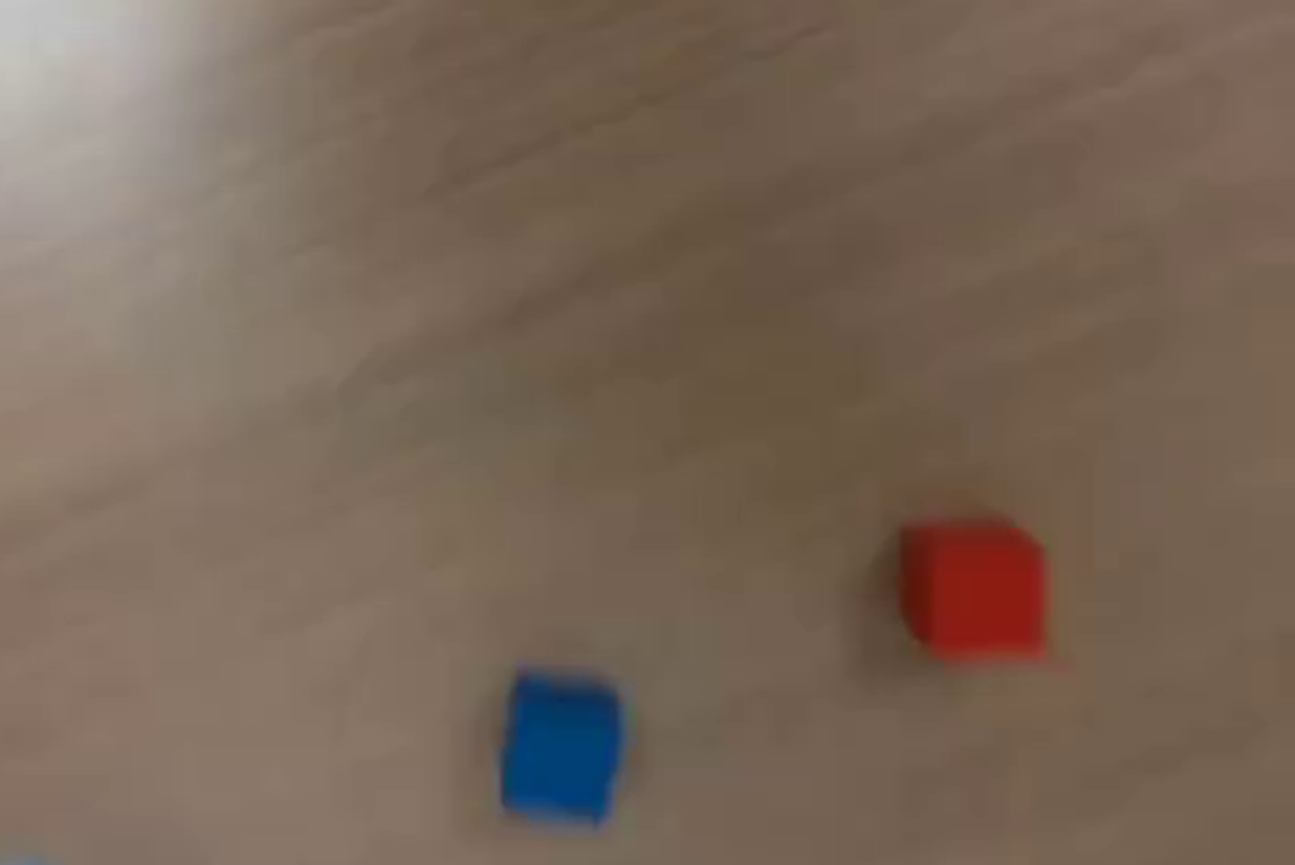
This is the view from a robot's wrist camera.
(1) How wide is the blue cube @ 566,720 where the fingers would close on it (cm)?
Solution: 2.6
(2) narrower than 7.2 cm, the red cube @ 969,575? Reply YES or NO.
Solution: YES
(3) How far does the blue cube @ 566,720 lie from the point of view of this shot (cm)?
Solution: 38.8
